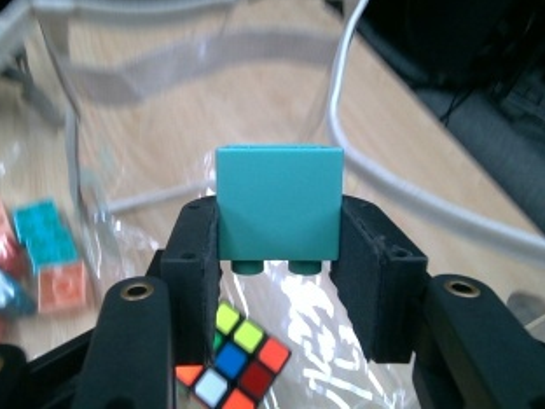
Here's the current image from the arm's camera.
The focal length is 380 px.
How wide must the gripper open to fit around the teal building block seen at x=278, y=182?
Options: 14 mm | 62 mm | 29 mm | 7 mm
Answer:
29 mm
